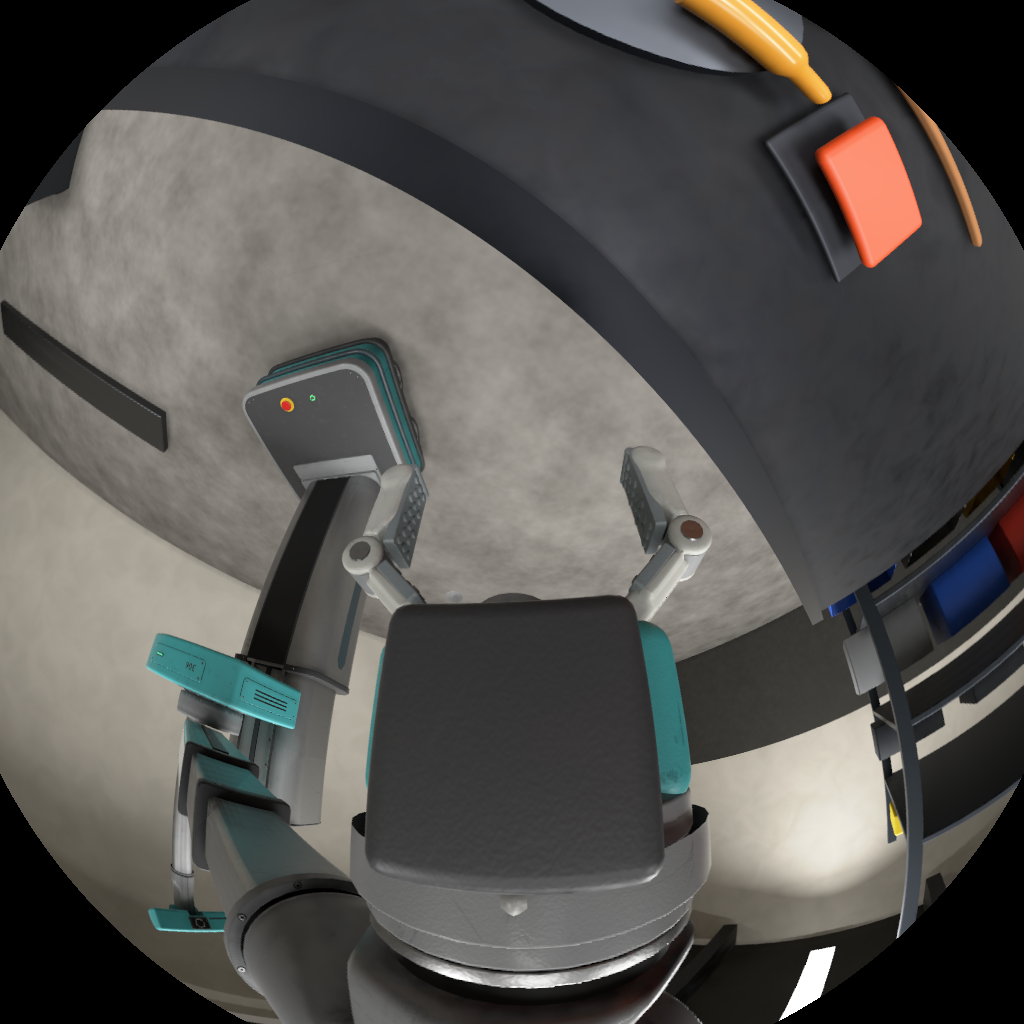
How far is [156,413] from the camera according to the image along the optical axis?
0.987 m

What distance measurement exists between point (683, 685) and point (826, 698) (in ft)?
5.904

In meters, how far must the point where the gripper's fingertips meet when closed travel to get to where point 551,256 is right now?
0.099

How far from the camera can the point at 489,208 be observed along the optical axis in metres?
0.107

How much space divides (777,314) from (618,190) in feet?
0.397

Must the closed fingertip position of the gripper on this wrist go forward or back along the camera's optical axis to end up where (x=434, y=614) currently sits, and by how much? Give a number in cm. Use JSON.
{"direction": "back", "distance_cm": 7.9}

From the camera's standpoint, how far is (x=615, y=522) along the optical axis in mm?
1656

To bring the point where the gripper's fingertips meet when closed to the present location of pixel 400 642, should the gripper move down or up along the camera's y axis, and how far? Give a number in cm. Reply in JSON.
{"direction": "down", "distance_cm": 3.1}

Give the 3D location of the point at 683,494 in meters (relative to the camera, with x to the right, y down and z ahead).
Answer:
(0.812, -0.083, 1.503)

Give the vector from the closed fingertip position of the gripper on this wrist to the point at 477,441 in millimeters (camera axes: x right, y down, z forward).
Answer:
(-134, -252, 1173)

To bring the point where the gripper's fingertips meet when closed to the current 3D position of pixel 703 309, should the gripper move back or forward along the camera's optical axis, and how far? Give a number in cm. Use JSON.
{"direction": "forward", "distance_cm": 3.1}

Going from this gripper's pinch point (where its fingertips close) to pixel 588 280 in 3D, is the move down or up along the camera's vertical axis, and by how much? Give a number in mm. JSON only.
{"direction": "up", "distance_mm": 91}

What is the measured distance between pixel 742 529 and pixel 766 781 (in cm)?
298.9

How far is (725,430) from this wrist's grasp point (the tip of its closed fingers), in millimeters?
158

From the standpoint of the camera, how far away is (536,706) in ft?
0.105

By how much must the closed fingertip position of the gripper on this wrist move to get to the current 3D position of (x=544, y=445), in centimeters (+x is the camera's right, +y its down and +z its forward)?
(12.1, -24.0, 118.8)

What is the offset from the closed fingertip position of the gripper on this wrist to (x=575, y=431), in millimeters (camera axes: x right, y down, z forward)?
(233, -285, 1136)

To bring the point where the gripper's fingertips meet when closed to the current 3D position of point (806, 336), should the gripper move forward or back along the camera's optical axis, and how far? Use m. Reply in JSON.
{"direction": "forward", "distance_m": 0.029}

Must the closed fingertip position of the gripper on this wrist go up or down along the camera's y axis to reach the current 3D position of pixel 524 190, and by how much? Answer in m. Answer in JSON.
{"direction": "up", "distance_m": 0.119}

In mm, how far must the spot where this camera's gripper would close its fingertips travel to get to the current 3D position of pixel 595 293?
95
